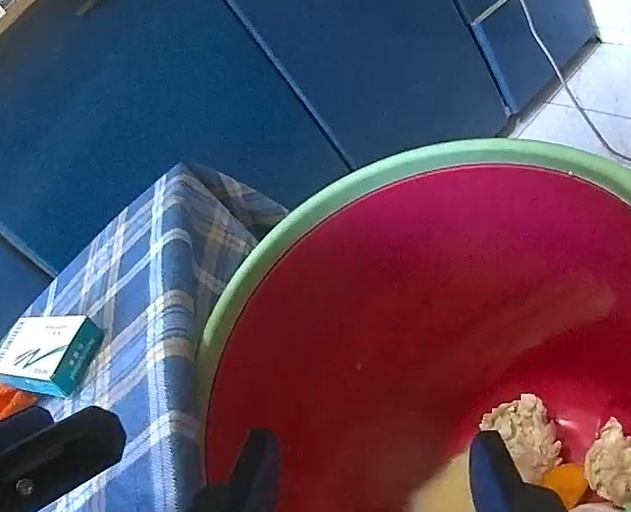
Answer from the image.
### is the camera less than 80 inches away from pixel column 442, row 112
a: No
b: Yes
b

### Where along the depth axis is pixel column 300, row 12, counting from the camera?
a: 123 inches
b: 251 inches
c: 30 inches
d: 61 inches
c

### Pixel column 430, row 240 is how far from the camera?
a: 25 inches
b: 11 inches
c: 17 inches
b

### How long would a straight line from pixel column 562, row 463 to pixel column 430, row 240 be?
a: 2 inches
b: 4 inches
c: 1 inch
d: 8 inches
d

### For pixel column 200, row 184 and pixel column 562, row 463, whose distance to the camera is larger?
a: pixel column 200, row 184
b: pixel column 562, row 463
a

